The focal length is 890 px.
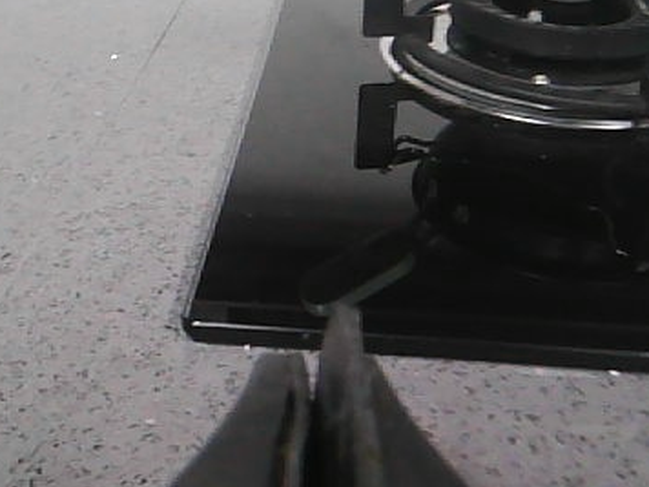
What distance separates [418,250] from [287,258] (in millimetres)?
45

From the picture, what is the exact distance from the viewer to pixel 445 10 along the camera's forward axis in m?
0.46

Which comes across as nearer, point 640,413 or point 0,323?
point 640,413

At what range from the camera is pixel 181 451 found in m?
0.23

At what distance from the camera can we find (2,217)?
0.32m

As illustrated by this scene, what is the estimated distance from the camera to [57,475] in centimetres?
22.2

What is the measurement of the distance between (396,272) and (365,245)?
1.9cm

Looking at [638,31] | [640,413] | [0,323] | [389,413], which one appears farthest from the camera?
[638,31]

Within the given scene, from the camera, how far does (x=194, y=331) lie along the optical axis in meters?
0.27

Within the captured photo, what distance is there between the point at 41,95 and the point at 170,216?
131 millimetres

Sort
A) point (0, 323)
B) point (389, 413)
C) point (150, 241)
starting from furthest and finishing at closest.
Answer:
point (150, 241)
point (0, 323)
point (389, 413)

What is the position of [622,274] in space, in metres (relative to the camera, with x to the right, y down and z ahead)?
(0.099, 0.010, 0.298)

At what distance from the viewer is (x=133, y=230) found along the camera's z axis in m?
0.32

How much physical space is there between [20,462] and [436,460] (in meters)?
0.16

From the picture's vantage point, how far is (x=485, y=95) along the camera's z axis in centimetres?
39.6

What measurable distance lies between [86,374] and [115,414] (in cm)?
2.0

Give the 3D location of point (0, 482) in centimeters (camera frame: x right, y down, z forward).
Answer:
(-7.8, 5.7, 21.9)

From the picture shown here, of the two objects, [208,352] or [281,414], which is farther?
[208,352]

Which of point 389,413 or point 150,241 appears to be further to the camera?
point 150,241

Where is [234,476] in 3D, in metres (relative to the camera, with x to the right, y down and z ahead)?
(-0.009, 0.022, 0.087)

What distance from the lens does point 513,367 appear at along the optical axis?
0.857ft

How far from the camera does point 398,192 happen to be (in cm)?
34.2

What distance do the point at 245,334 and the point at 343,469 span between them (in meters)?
0.17
